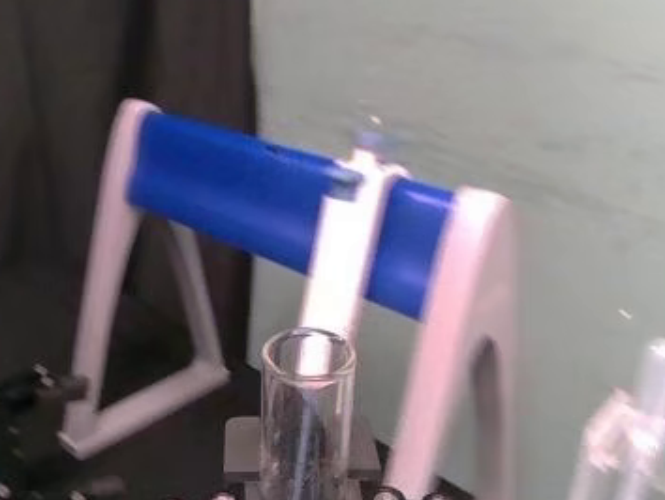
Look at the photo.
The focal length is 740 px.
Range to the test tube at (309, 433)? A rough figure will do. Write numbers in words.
fourteen centimetres
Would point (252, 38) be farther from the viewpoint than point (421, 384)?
yes
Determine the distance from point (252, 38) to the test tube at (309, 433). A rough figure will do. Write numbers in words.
ninety-two centimetres
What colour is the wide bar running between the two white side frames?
Blue
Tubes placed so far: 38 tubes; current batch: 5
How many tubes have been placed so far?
38 tubes
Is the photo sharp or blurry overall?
Somewhat blurry
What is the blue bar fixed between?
The blue bar is between two white A-shaped side frames.
